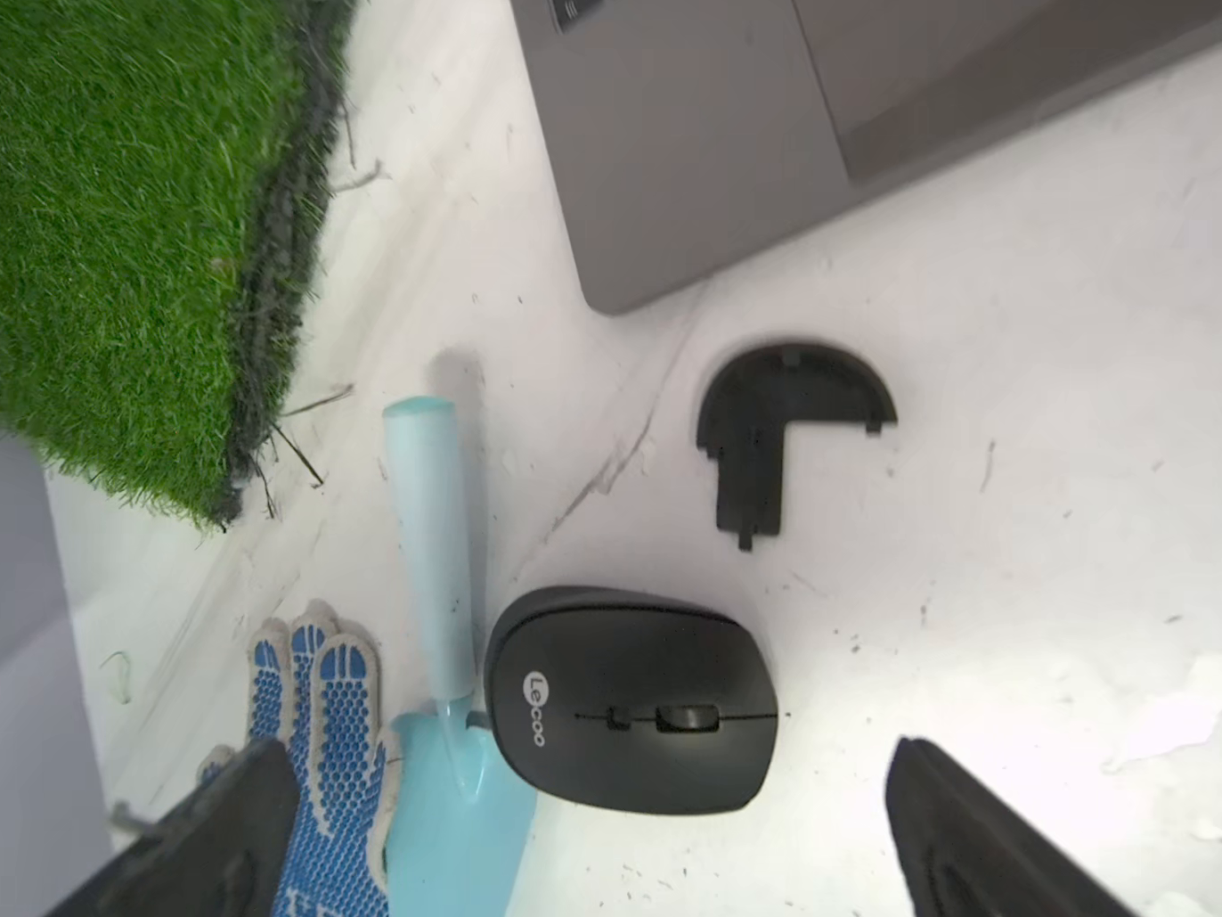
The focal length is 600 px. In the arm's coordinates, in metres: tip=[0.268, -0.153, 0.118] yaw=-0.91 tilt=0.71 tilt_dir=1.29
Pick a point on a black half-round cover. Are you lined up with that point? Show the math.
Black half-round cover: at (774, 421)
Spot straight below the gripper: (739, 644)
Gap right in the picture: about 0.011 m
Gap up in the picture: about 0.061 m
Picture right, in the arm's axes = (cos(yaw), sin(yaw)) = (cos(-0.91), sin(-0.91)) = (0.614, -0.790)
Picture up, in the arm's axes = (-sin(yaw), cos(yaw)) = (0.790, 0.614)
Move = gap right * picture right + gap up * picture up = 0.011 * (0.614, -0.790) + 0.061 * (0.790, 0.614) = (0.055, 0.029) m
Goal = tip + move = (0.268, -0.153) + (0.055, 0.029) = (0.323, -0.124) m
Length of the move = sqrt(0.055^2 + 0.029^2) = 0.062 m
Lined up (within 0.02 m)? 0.062 >= 0.02, so no
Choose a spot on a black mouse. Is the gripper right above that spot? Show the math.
Black mouse: at (629, 701)
Spot straight below the gripper: (739, 644)
Gap right in the picture: about -0.032 m
Gap up in the picture: about -0.017 m
Picture right, in the arm's axes = (cos(yaw), sin(yaw)) = (cos(-0.91), sin(-0.91)) = (0.614, -0.790)
Picture up, in the arm's axes = (-sin(yaw), cos(yaw)) = (0.790, 0.614)
Move = gap right * picture right + gap up * picture up = -0.032 * (0.614, -0.790) + (-0.017) * (0.790, 0.614) = (-0.033, 0.015) m
Goal = tip + move = (0.268, -0.153) + (-0.033, 0.015) = (0.235, -0.138) m
Length of the move = sqrt((-0.033)^2 + 0.015^2) = 0.036 m
Lined up (within 0.02 m)? 0.036 >= 0.02, so no
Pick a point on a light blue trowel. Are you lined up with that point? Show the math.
Light blue trowel: at (442, 599)
Spot straight below the gripper: (739, 644)
Gap right in the picture: about -0.103 m
Gap up in the picture: about 0.006 m
Picture right, in the arm's axes = (cos(yaw), sin(yaw)) = (cos(-0.91), sin(-0.91)) = (0.614, -0.790)
Picture up, in the arm's axes = (-sin(yaw), cos(yaw)) = (0.790, 0.614)
Move = gap right * picture right + gap up * picture up = -0.103 * (0.614, -0.790) + 0.006 * (0.790, 0.614) = (-0.059, 0.085) m
Goal = tip + move = (0.268, -0.153) + (-0.059, 0.085) = (0.209, -0.068) m
Length of the move = sqrt((-0.059)^2 + 0.085^2) = 0.103 m
Lined up (within 0.02 m)? 0.103 >= 0.02, so no
